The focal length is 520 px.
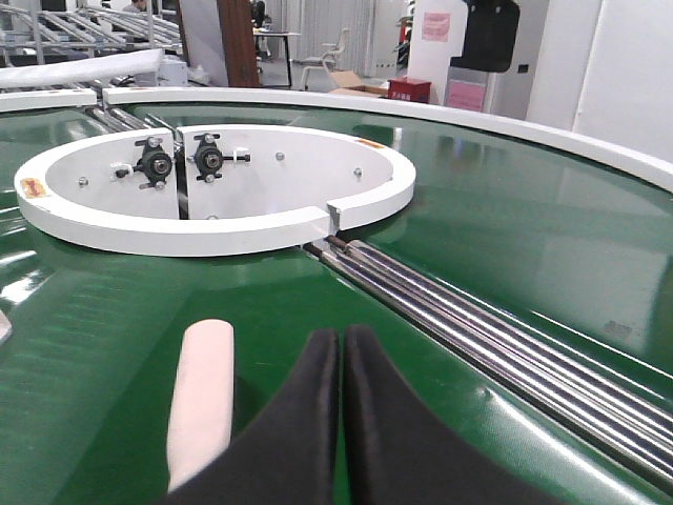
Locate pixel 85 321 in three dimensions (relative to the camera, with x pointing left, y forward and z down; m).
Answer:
(0.239, 0.501, 0.082)

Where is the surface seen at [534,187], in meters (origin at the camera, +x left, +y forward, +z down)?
(-0.372, 0.976, -0.091)

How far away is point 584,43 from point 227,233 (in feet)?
10.84

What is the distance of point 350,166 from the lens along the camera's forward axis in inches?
42.68

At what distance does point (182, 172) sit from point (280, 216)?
51.5 cm

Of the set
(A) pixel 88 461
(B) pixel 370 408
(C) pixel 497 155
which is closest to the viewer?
(B) pixel 370 408

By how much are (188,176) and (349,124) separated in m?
0.51

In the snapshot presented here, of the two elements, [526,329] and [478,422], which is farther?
[526,329]

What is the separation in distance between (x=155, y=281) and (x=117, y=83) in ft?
4.99

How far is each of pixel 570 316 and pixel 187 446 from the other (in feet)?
1.40

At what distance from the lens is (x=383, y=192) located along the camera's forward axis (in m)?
0.78

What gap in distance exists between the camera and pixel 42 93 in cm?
138.6

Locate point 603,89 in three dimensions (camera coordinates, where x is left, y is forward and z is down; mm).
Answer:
(-1638, 3212, -899)

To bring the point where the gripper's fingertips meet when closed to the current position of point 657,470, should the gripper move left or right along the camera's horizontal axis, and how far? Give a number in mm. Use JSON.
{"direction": "right", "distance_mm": 226}

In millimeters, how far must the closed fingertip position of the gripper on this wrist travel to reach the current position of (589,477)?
325

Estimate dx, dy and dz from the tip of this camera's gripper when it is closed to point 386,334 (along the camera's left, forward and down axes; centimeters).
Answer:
(-4.9, 38.8, 6.6)

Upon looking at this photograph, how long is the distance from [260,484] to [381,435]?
0.066 feet

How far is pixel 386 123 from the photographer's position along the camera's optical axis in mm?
1474

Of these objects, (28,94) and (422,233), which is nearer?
(422,233)

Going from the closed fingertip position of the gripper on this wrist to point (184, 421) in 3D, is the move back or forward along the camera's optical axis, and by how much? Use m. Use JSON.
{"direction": "forward", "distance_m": 0.196}

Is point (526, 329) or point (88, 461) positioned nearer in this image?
point (88, 461)

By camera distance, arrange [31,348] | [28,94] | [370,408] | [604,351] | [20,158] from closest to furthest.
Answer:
[370,408] → [31,348] → [604,351] → [20,158] → [28,94]

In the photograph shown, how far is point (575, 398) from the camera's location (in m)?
0.43

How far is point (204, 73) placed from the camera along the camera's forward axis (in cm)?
218.6

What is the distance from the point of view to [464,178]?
101.6 cm

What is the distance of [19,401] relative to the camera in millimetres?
400

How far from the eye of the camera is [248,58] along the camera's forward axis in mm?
2036
